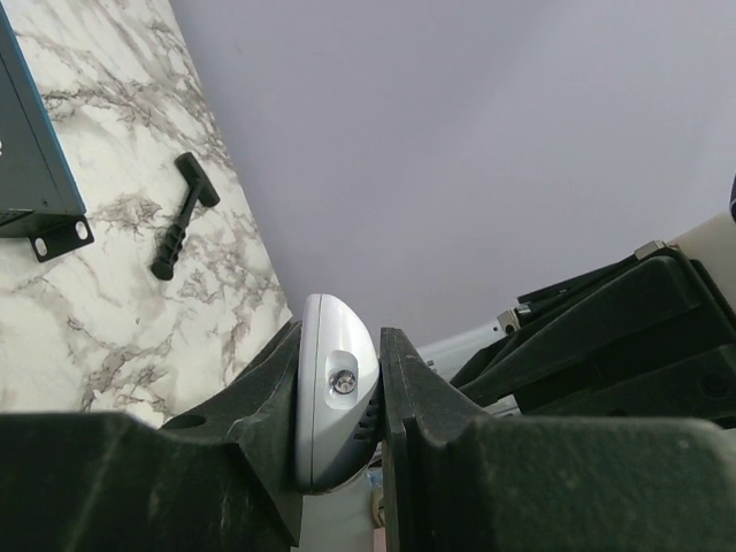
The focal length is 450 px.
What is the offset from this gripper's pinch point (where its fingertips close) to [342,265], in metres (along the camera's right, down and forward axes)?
(-0.046, -0.048, 0.668)

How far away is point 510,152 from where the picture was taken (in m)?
0.761

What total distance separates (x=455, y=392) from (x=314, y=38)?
0.801 metres

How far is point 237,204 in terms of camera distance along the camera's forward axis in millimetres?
719

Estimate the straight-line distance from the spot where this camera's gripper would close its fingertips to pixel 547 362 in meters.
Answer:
0.080

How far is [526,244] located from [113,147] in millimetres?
634

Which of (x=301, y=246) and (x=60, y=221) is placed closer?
(x=60, y=221)

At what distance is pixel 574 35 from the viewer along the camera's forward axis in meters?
0.718

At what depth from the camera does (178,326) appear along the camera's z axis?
440mm

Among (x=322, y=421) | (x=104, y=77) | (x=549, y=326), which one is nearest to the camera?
(x=322, y=421)

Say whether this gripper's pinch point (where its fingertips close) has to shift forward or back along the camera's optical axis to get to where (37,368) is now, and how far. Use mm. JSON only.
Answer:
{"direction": "forward", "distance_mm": 124}

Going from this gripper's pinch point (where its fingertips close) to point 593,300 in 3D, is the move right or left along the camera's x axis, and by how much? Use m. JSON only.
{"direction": "right", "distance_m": 0.091}

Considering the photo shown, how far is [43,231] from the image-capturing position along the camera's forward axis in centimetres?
29.6

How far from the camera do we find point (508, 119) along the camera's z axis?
2.464 ft

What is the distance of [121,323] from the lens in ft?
1.182

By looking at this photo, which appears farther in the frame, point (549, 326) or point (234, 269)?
point (234, 269)

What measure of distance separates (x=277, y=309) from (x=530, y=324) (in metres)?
0.577

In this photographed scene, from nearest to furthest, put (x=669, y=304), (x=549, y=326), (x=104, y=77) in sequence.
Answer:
(x=669, y=304)
(x=549, y=326)
(x=104, y=77)

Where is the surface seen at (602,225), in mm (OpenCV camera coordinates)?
(398, -96, 771)

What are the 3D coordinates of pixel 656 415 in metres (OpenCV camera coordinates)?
(0.100, 0.047, 0.157)

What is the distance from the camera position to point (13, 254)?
0.284 m

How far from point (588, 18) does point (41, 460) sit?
0.888 metres

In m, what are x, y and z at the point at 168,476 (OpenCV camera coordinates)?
(-0.021, 0.020, 0.046)

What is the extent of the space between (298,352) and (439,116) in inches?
28.39

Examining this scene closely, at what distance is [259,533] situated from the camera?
72 mm

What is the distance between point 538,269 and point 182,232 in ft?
1.933

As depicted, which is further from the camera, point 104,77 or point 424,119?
point 424,119
